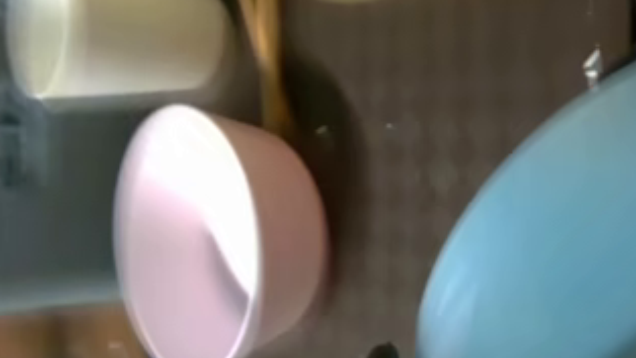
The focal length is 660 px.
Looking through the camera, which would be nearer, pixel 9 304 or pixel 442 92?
pixel 442 92

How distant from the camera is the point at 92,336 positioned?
19.26 inches

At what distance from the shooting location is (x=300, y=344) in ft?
1.007

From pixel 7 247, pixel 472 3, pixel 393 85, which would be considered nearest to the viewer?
pixel 472 3

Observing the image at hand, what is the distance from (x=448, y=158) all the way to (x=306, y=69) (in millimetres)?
91

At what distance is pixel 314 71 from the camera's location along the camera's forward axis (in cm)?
29.4

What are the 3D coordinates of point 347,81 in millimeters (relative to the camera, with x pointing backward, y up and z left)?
(-278, 41, -13)

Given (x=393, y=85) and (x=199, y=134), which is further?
(x=199, y=134)

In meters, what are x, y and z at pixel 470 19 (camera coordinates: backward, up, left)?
(-0.227, 0.057, -0.054)

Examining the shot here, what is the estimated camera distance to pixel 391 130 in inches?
10.17

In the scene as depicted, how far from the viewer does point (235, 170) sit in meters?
0.280

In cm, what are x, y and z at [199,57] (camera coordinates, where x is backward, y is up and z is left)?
(-34.0, 6.1, 5.8)

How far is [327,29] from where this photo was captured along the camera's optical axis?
0.939 feet

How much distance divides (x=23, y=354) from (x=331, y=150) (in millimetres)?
436

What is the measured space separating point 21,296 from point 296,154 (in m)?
0.192

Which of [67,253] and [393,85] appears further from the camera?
[67,253]

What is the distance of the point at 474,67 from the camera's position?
22.6cm

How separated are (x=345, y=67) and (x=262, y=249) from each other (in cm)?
8.3

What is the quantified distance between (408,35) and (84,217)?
0.246m

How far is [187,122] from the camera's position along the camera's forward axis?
0.307 metres

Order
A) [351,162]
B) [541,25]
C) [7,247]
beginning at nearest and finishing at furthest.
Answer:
[541,25], [351,162], [7,247]

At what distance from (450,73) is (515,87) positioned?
2.9 centimetres

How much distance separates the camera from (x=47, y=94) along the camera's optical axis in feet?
1.031
